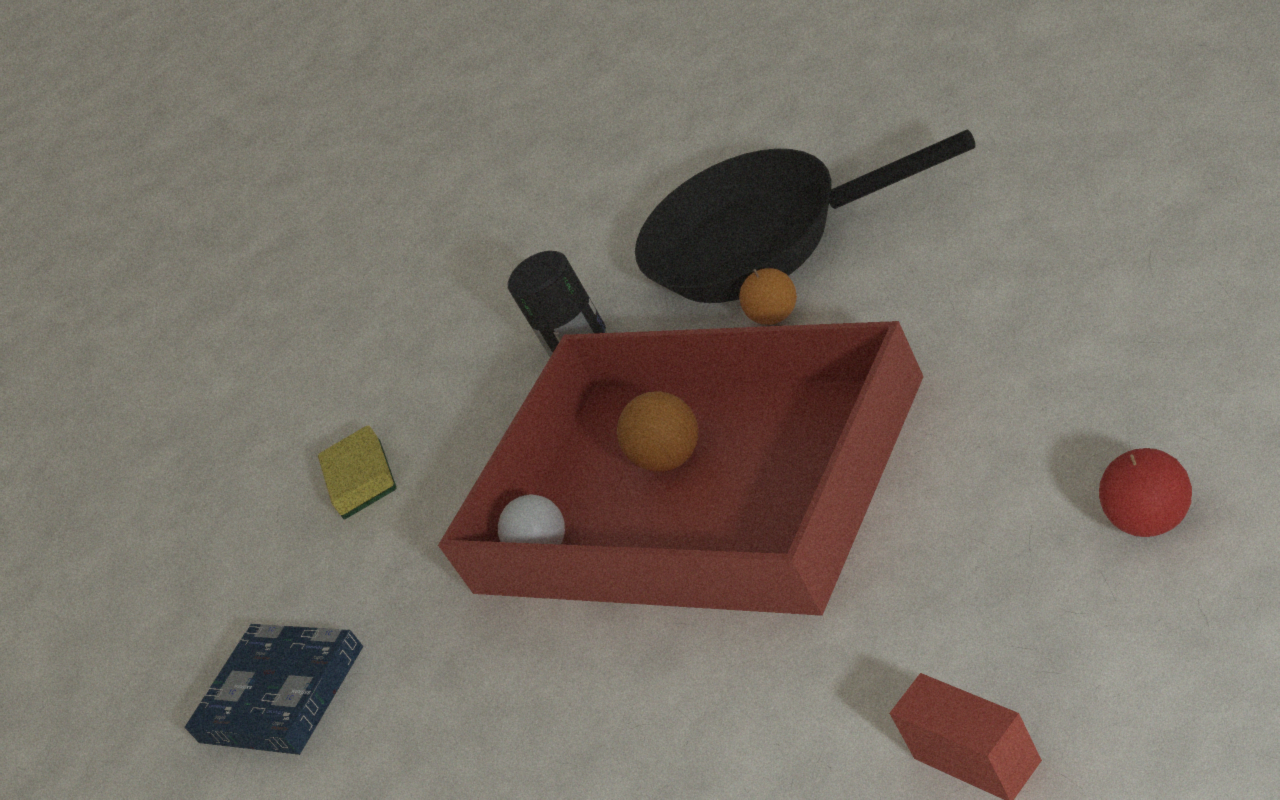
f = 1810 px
Checking: how far is the spot at pixel (788, 289) from my camera right now? Answer in meters. 1.91m
If you measured straight from the pan at (757, 216) to the can at (553, 299) with a ruler, what would you get? Answer in meters. 0.27m
What is the true 3D distance from the box at (274, 688) to the spot at pixel (969, 489)? Answer in meters. 0.71m
